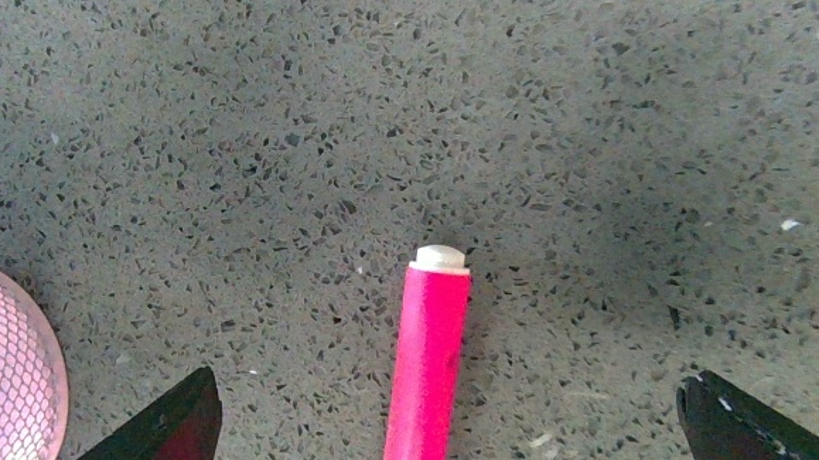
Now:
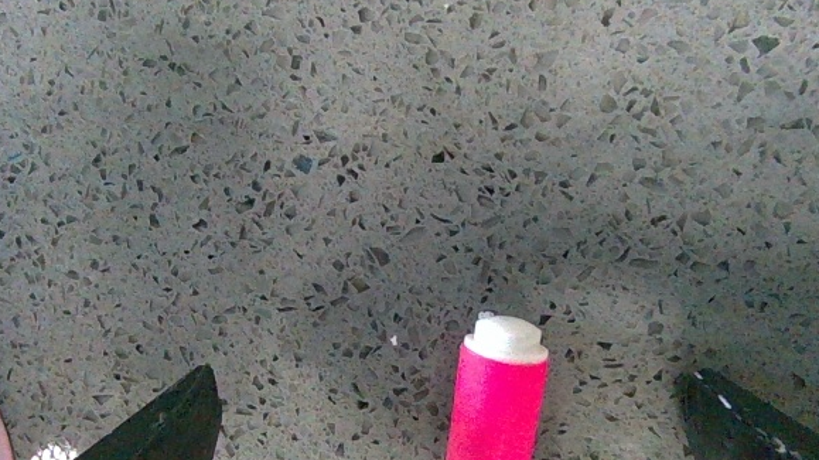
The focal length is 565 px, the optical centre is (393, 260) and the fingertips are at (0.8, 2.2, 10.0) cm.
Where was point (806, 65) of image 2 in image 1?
[648, 63]
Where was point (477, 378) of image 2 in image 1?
[417, 288]
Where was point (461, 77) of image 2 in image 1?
[407, 74]
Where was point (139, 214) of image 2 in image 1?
[169, 180]
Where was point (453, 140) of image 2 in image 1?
[402, 120]
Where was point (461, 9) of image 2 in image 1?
[407, 25]
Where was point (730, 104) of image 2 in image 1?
[598, 90]
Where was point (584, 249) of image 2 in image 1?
[498, 198]
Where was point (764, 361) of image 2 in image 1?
[628, 277]
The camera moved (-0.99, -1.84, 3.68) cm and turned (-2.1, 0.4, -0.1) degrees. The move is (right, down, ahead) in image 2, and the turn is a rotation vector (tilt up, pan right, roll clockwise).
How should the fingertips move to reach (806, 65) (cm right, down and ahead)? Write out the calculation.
In image 1: (648, 63)
Lens distortion: small
With the camera's turn undone = (648, 63) rotated by (2.1, -0.4, 0.1) degrees = (647, 41)
Parallax in x = 647 - 806 = -159 px
Pixels from centre = 647 - 393 = 254 px
Depth = (focal length * move right - pixels from centre * move ahead) / parallax = (565 * (-0.99) - 254 * 3.68) / (-159) = (-559.35 - 934.72) / (-159) = -1494.07 / (-159) = 9.4 cm
Right of the camera = (x - centre x) * depth / focal length = (806 - 393) * 9.4 / 565 = 6.9 cm
Down from the camera = (y - centre y) * depth / focal length = (65 - 260) * 9.4 / 565 = -3.2 cm
From the fingertips = (right, down, depth) - fingertips = (6.9, -3.2, 9.4) - (0.8, 2.2, 10.0) = (6.1, -5.4, -0.6) cm
Between the fingers? no
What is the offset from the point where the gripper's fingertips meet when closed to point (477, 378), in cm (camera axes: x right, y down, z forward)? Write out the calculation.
In image 1: (417, 288)
Lens distortion: small
With the camera's turn undone = (417, 288) rotated by (2.1, -0.4, 0.1) degrees = (413, 267)
Parallax in y = 267 - 378 = -111 px
Pixels from centre = 267 - 260 = 7 px
Depth = (focal length * move down - pixels from centre * move ahead) / parallax = (565 * (-1.84) - 7 * 3.68) / (-111) = (-1039.6 - 25.76) / (-111) = -1065.36 / (-111) = 9.6 cm
Right of the camera = (x - centre x) * depth / focal length = (477 - 393) * 9.6 / 565 = 1.4 cm
Down from the camera = (y - centre y) * depth / focal length = (378 - 260) * 9.6 / 565 = 2.0 cm
From the fingertips = (right, down, depth) - fingertips = (1.4, 2.0, 9.6) - (0.8, 2.2, 10.0) = (0.6, -0.2, -0.4) cm
Between the fingers? yes
